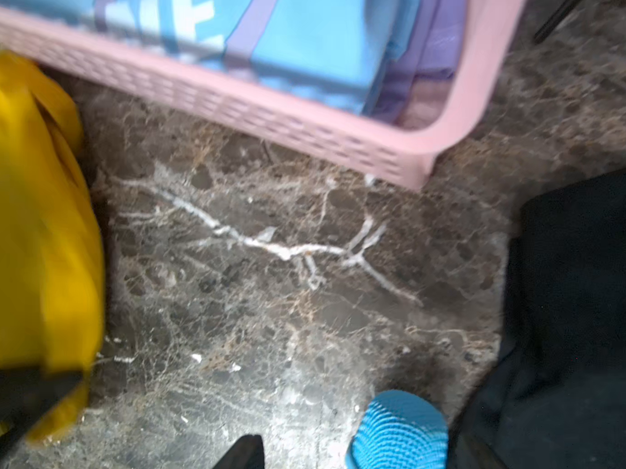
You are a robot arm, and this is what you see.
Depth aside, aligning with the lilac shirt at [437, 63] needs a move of 2 in right and 4 in up.
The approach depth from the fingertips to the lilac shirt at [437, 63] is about 5 in.
